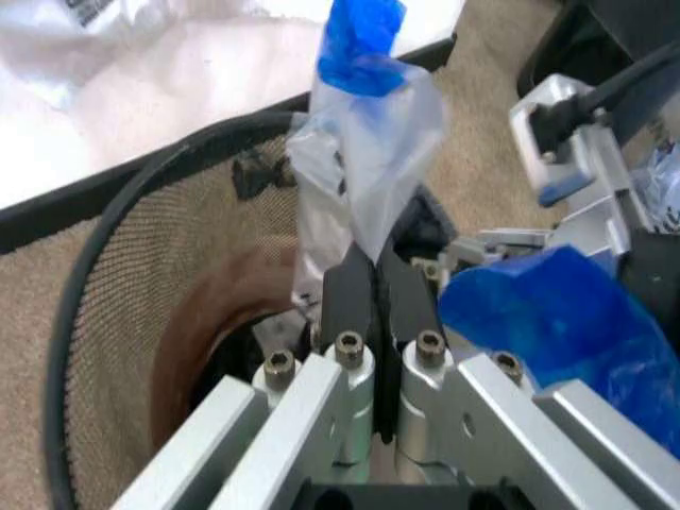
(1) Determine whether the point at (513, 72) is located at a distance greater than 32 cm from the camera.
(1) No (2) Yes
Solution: (2)
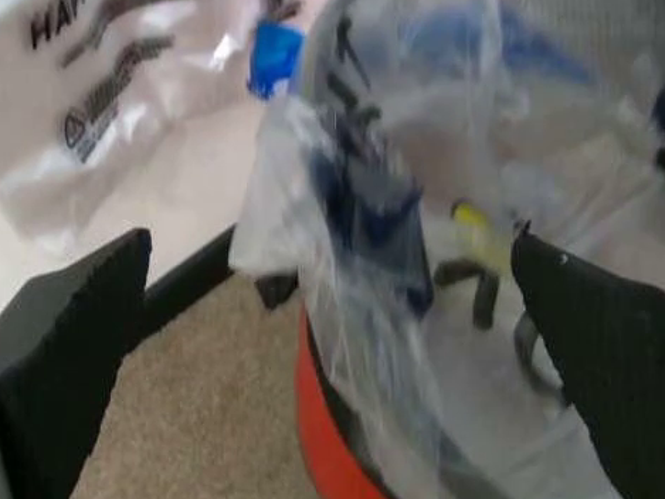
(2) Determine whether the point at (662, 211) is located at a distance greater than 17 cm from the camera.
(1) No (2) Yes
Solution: (2)
